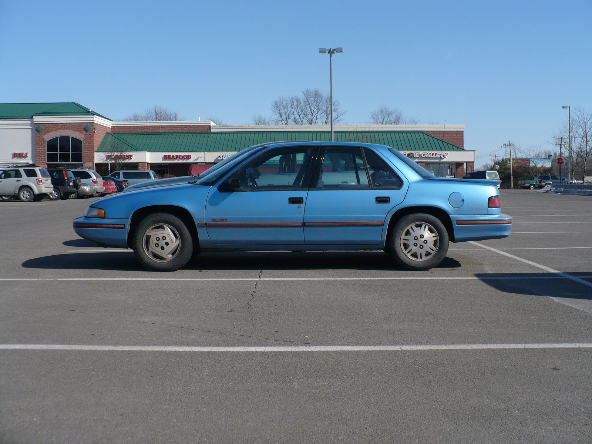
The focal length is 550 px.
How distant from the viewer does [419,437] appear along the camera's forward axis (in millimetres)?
2760

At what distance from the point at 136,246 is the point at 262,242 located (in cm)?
165

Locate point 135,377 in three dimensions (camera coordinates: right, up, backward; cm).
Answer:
(-104, -101, -354)

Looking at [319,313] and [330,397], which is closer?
[330,397]

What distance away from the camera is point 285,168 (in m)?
7.21

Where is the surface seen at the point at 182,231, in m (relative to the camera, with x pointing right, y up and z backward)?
(-1.47, -0.12, -7.05)

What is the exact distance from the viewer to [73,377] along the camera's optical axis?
352 cm

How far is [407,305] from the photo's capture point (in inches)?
213

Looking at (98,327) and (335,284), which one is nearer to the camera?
(98,327)

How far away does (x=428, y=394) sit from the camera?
3.28m

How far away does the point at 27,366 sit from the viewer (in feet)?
12.2

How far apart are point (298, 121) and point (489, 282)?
2769 inches

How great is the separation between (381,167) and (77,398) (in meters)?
5.05

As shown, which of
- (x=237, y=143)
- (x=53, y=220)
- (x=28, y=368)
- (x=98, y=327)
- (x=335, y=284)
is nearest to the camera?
(x=28, y=368)

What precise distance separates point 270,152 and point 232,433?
4.88 metres

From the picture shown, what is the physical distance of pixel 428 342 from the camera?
169 inches

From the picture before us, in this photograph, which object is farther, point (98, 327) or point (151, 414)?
point (98, 327)

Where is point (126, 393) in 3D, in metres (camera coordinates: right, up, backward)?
(-1.02, -1.03, -3.29)

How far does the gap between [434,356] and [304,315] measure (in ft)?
4.74

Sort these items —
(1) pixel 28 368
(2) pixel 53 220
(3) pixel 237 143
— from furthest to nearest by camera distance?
(3) pixel 237 143 > (2) pixel 53 220 > (1) pixel 28 368

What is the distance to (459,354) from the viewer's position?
13.1 ft

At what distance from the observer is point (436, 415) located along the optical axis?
299 cm

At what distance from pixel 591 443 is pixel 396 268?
4858 mm
